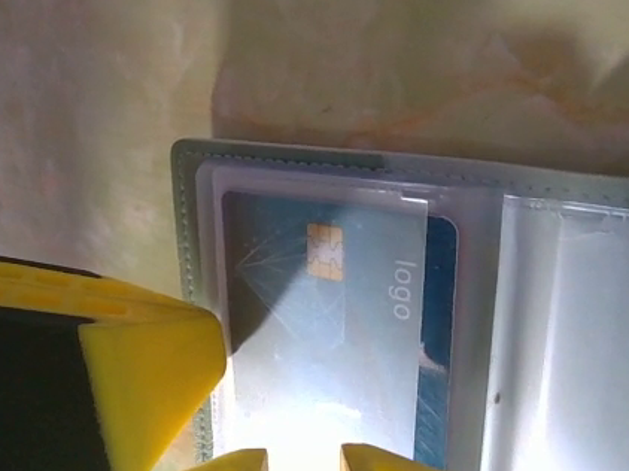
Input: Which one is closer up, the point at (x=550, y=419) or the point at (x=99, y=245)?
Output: The point at (x=550, y=419).
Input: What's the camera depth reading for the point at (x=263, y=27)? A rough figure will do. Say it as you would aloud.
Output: One hundred twenty-seven millimetres.
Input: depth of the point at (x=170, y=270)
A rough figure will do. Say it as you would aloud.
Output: One hundred sixty-seven millimetres.
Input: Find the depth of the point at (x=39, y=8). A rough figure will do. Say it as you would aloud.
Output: One hundred seventy-seven millimetres.
